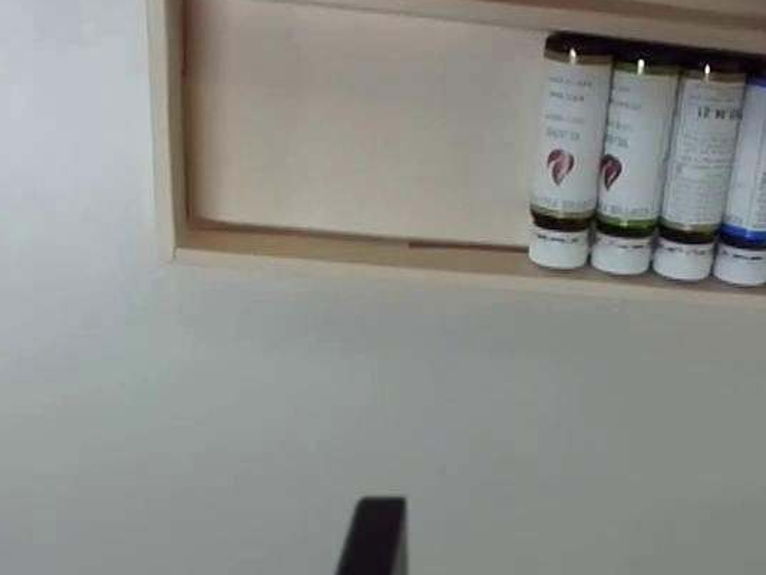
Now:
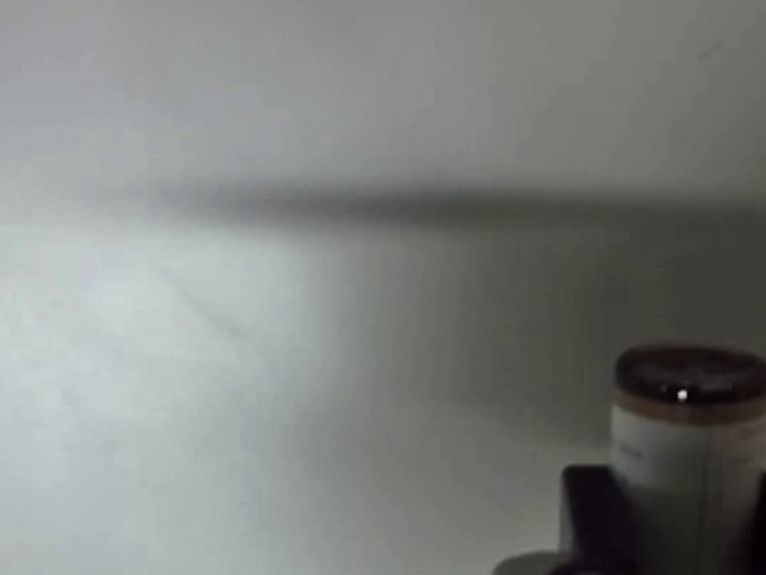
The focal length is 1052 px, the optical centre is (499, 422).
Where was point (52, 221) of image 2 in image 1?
out of view
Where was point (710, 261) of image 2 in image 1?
out of view
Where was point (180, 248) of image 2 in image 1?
out of view
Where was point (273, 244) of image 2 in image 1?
out of view
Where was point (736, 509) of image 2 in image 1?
moved
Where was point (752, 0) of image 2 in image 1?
out of view
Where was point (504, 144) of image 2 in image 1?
out of view
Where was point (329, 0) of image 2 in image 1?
out of view
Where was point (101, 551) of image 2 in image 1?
out of view
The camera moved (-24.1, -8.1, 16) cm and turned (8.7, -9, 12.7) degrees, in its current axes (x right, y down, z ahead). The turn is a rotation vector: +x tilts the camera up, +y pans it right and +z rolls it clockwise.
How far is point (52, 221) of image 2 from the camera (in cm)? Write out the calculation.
Match in image 1: out of view, so can't triangulate
Depth ≈ 18.2 cm
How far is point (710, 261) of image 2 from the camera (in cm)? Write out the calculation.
Match in image 1: out of view, so can't triangulate
Depth ≈ 19.4 cm
